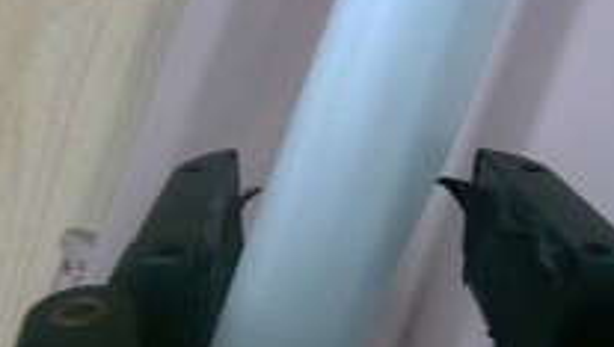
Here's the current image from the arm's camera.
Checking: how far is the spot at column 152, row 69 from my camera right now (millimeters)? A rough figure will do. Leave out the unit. 286
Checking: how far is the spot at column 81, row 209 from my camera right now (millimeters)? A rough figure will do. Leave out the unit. 283
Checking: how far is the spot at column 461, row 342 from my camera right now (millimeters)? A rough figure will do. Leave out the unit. 174
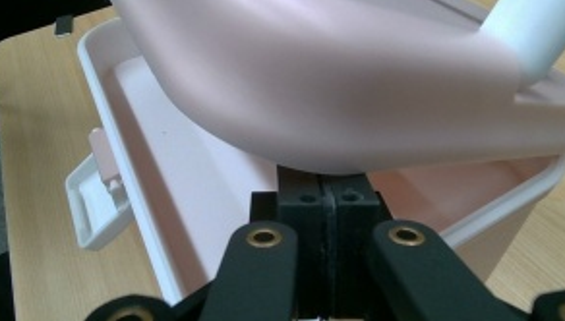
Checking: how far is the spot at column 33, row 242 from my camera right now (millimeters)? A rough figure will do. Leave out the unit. 302
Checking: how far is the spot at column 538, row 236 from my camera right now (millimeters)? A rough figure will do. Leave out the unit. 278
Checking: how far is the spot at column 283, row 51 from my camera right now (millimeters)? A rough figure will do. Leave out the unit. 71
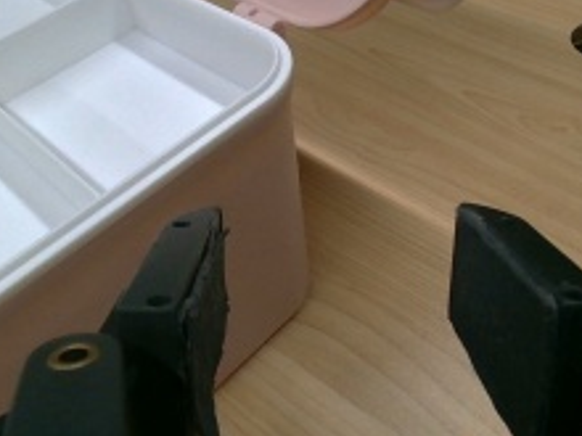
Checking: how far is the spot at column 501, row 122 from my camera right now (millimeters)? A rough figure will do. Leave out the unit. 334
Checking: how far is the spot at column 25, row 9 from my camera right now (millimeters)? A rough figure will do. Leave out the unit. 270
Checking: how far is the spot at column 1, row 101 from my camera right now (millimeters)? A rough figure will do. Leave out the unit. 220
